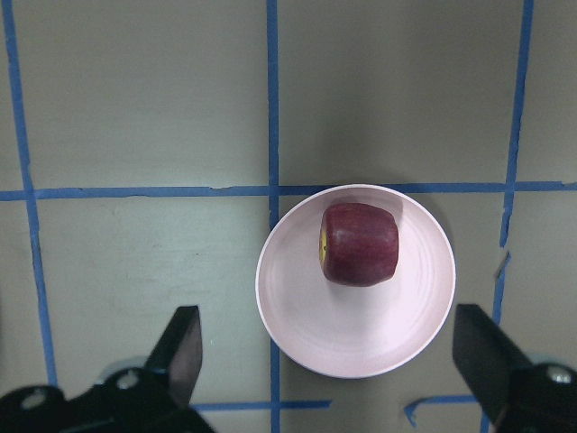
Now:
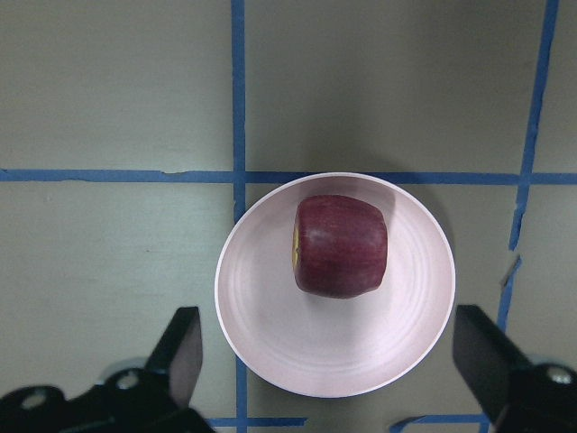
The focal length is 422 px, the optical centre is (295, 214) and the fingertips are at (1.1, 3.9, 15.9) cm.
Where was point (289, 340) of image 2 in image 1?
[316, 328]
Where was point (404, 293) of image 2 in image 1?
[413, 285]
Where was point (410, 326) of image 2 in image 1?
[419, 314]
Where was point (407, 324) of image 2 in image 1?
[416, 312]
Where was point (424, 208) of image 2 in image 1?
[427, 212]
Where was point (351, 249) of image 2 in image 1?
[369, 244]
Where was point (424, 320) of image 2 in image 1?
[430, 309]
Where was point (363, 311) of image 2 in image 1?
[379, 301]
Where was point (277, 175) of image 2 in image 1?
[305, 188]
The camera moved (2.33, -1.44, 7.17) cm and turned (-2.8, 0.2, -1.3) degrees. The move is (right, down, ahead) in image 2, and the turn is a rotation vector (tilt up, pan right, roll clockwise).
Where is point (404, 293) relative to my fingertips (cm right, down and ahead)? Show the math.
Match in image 1: (413, 285)
Lens distortion: small
Corrected for the turn = (413, 285) rotated by (2.8, -0.2, 1.3) degrees = (409, 267)
Parallax in y = 267 - 293 = -26 px
Pixels from centre = 267 - 214 = 53 px
Depth = (focal length * move down - pixels from centre * move ahead) / parallax = (422 * (-1.44) - 53 * 7.17) / (-26) = (-607.68 - 380.01) / (-26) = -987.69 / (-26) = 38.0 cm
Right of the camera = (x - centre x) * depth / focal length = (404 - 295) * 38.0 / 422 = 9.8 cm
Down from the camera = (y - centre y) * depth / focal length = (293 - 214) * 38.0 / 422 = 7.1 cm
From the fingertips = (right, down, depth) - fingertips = (9.8, 7.1, 38.0) - (1.1, 3.9, 15.9) = (8.7, 3.2, 22.1) cm
If I closed now, would that point be between the fingertips? no
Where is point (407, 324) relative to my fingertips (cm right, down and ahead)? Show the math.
Match in image 1: (416, 312)
Lens distortion: small
Corrected for the turn = (416, 312) rotated by (2.8, -0.2, 1.3) degrees = (411, 293)
Parallax in y = 293 - 324 = -31 px
Pixels from centre = 293 - 214 = 79 px
Depth = (focal length * move down - pixels from centre * move ahead) / parallax = (422 * (-1.44) - 79 * 7.17) / (-31) = (-607.68 - 566.43) / (-31) = -1174.11 / (-31) = 37.9 cm
Right of the camera = (x - centre x) * depth / focal length = (407 - 295) * 37.9 / 422 = 10.1 cm
Down from the camera = (y - centre y) * depth / focal length = (324 - 214) * 37.9 / 422 = 9.9 cm
From the fingertips = (right, down, depth) - fingertips = (10.1, 9.9, 37.9) - (1.1, 3.9, 15.9) = (9.0, 6.0, 22.0) cm
If I closed now, would that point be between the fingertips? no
